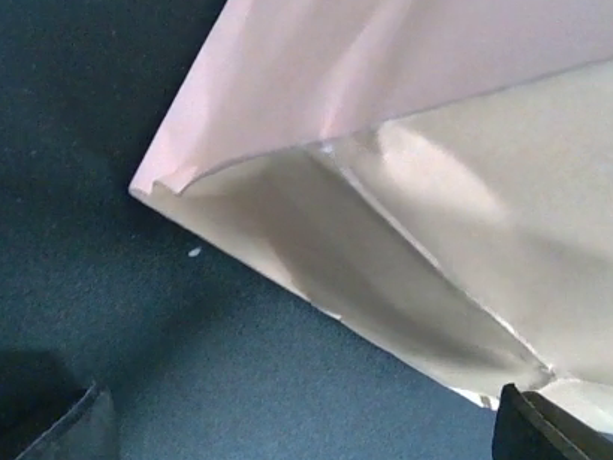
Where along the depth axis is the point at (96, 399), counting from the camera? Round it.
Its depth is about 9 cm.
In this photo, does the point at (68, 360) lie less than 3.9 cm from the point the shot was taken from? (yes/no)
No
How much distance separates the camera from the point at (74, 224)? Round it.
About 10 cm.
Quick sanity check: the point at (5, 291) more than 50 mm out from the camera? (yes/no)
Yes
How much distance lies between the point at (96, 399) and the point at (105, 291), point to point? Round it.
It comes to 2 cm.
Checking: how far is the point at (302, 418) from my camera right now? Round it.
13 cm from the camera.
